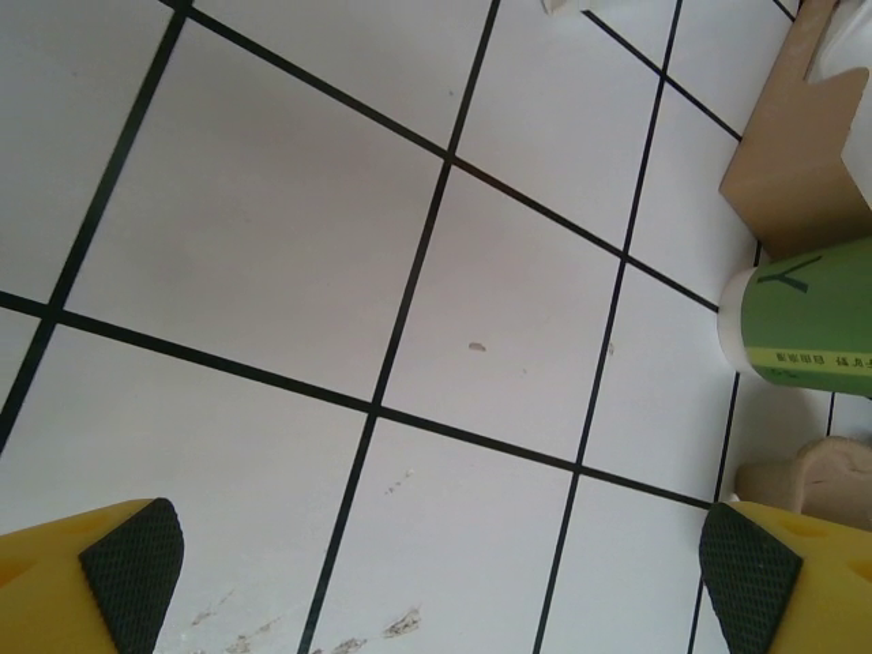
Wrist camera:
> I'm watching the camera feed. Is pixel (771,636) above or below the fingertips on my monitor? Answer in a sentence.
Pixel (771,636) appears below the fingertips in the camera image.
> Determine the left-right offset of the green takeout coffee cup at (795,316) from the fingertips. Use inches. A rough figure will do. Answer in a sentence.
The horizontal offset in the image from the tool tip to the green takeout coffee cup at (795,316) is 6 in right.
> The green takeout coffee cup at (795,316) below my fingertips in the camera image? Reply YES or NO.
NO.
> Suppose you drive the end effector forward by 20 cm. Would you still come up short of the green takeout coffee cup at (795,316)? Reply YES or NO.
NO
